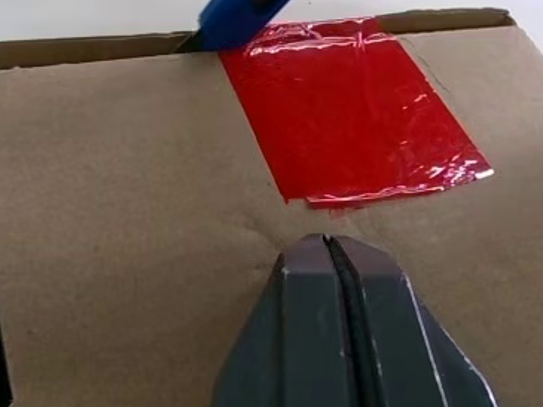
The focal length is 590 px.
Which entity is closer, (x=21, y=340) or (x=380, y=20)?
(x=21, y=340)

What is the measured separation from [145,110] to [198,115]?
11 mm

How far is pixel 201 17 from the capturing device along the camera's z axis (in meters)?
0.129

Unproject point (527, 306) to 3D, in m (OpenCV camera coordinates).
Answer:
(0.048, 0.019, 0.108)

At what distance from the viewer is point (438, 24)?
0.504ft

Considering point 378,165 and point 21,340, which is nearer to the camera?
point 21,340

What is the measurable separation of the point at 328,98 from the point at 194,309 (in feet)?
0.193

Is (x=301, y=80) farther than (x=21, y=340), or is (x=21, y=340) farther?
(x=301, y=80)

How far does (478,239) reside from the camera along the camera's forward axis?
115 mm

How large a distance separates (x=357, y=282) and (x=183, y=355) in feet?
0.102

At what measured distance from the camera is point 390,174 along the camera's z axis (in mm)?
121

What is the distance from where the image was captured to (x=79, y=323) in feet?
0.295

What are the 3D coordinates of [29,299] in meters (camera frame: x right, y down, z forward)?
(-0.037, 0.015, 0.091)

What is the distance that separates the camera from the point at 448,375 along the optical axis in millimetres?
63

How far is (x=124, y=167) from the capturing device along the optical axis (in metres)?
0.108

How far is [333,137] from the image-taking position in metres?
0.124

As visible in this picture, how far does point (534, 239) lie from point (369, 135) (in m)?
0.041
